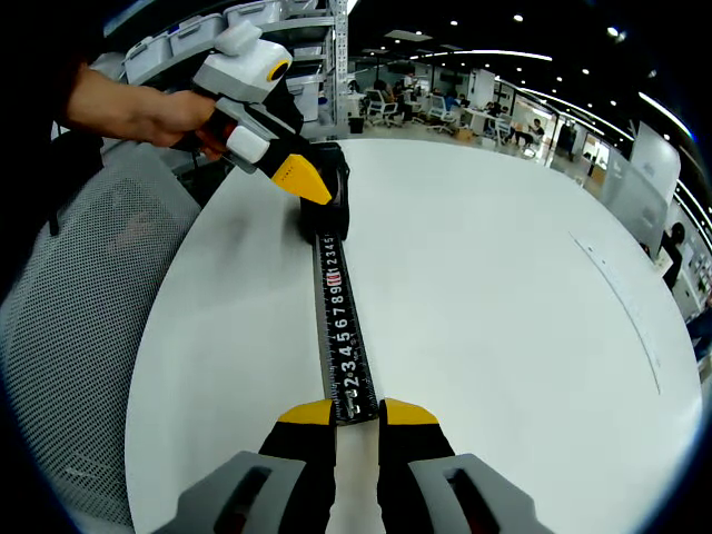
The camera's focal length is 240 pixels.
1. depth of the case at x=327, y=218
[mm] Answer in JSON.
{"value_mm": 204}
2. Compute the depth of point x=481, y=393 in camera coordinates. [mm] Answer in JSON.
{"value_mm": 128}
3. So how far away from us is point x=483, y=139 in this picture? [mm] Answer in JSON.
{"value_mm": 3265}
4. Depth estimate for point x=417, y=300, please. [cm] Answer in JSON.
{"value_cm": 17.8}
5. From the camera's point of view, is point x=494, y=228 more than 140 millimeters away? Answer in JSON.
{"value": true}
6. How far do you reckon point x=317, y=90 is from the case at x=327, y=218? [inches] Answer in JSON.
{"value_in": 40.2}
